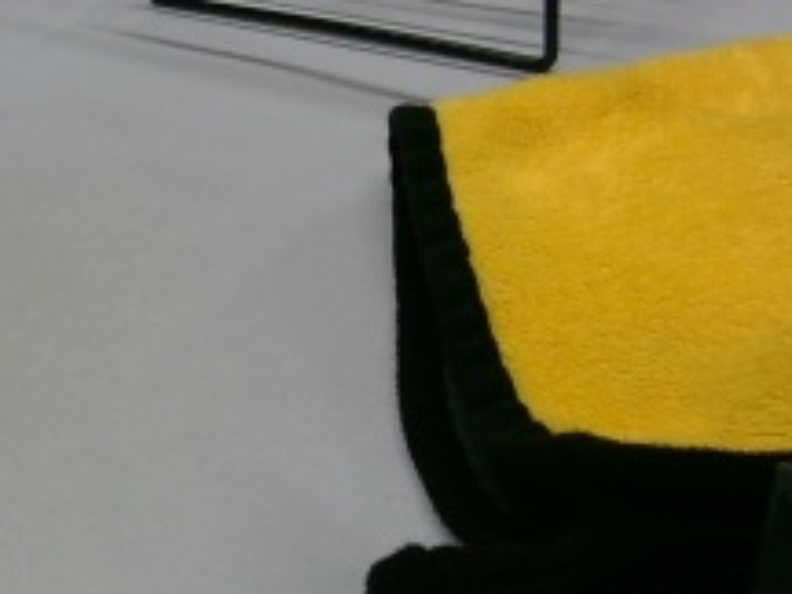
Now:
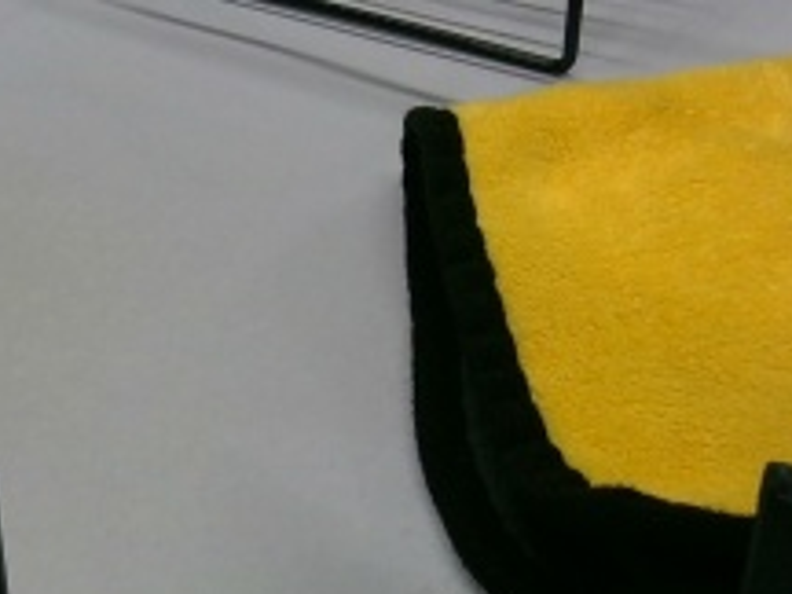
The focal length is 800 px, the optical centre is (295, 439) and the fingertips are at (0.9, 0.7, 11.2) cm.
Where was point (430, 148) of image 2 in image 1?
[409, 141]
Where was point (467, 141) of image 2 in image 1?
[444, 132]
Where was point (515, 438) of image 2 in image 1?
[486, 398]
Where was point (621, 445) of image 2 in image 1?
[586, 400]
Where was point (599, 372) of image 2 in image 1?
[567, 336]
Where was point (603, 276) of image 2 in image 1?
[572, 250]
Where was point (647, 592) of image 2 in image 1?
[608, 535]
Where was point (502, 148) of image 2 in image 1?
[478, 138]
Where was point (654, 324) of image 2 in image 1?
[621, 290]
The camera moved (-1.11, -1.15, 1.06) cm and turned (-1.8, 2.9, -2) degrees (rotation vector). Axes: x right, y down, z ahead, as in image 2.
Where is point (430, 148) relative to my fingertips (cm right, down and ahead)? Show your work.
In image 1: (409, 141)
Lens distortion: small
With the camera's turn undone = (409, 141) rotated by (1.8, -2.9, 2) degrees = (380, 118)
Disparity in x = 380 - 430 = -50 px
Pixels from centre = 380 - 295 = 85 px
Depth = (focal length × move right - pixels from centre × move ahead) / disparity = (800 × (-1.11) - 85 × 1.06) / (-50) = (-888 - 90.1) / (-50) = -978.1 / (-50) = 19.6 cm
Right of the camera = (x - centre x) × depth / focal length = (430 - 295) × 19.6 / 800 = 3.3 cm
Down from the camera = (y - centre y) × depth / focal length = (148 - 439) × 19.6 / 800 = -7.1 cm
From the fingertips = (right, down, depth) - fingertips = (3.3, -7.1, 19.6) - (0.9, 0.7, 11.2) = (2.4, -7.8, 8.4) cm
Would closing now pinch that exact spot? no
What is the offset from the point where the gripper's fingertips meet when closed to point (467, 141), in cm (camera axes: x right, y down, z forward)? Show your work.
In image 1: (444, 132)
Lens distortion: small
With the camera's turn undone = (444, 132) rotated by (1.8, -2.9, 2) degrees = (415, 110)
Disparity in x = 415 - 467 = -52 px
Pixels from centre = 415 - 295 = 120 px
Depth = (focal length × move right - pixels from centre × move ahead) / disparity = (800 × (-1.11) - 120 × 1.06) / (-52) = (-888 - 127.2) / (-52) = -1015.2 / (-52) = 19.5 cm
Right of the camera = (x - centre x) × depth / focal length = (467 - 295) × 19.5 / 800 = 4.2 cm
Down from the camera = (y - centre y) × depth / focal length = (141 - 439) × 19.5 / 800 = -7.3 cm
From the fingertips = (right, down, depth) - fingertips = (4.2, -7.3, 19.5) - (0.9, 0.7, 11.2) = (3.3, -8.0, 8.3) cm
Would closing now pinch that exact spot? no
